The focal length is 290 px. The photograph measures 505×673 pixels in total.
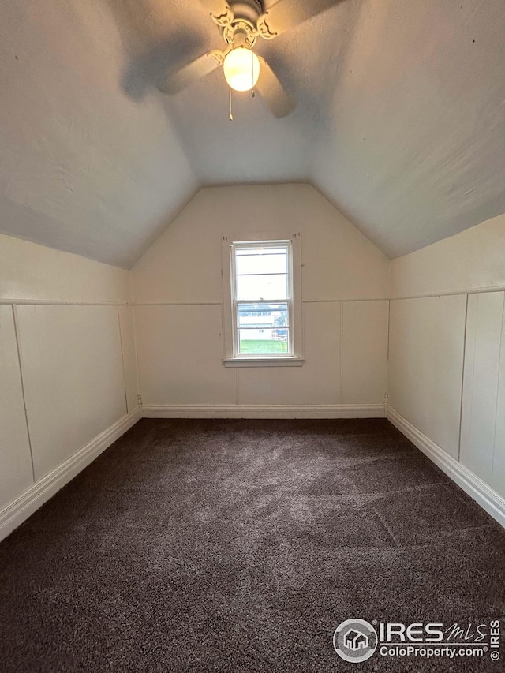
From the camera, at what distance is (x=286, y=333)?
326cm

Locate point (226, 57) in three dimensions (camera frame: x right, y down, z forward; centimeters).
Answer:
(-11, -123, 127)

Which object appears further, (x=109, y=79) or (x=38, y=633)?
(x=109, y=79)

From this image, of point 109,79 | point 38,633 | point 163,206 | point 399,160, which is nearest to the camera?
point 38,633

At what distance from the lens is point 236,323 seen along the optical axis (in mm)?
3273

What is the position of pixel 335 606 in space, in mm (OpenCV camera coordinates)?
(351, 1139, 1216)

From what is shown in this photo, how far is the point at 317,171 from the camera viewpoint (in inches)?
104

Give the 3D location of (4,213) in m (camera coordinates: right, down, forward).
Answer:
(-1.38, -0.69, 1.61)

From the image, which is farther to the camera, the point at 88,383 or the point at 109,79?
the point at 88,383

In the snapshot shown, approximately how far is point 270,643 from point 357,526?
2.60 feet

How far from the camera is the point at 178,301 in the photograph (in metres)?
3.23

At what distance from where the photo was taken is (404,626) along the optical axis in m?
1.14

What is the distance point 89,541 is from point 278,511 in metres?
1.09

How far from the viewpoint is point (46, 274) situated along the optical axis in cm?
206

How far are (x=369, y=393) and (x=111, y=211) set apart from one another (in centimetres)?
305

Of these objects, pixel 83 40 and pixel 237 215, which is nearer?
pixel 83 40

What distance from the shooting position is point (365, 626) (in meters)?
1.15

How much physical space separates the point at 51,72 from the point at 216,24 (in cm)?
75

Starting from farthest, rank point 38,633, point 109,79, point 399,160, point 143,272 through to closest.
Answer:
point 143,272, point 399,160, point 109,79, point 38,633

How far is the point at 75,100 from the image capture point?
1.40 metres

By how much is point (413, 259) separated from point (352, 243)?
670 mm

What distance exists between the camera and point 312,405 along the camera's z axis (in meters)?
3.26

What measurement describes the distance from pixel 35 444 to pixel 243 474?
4.74 ft
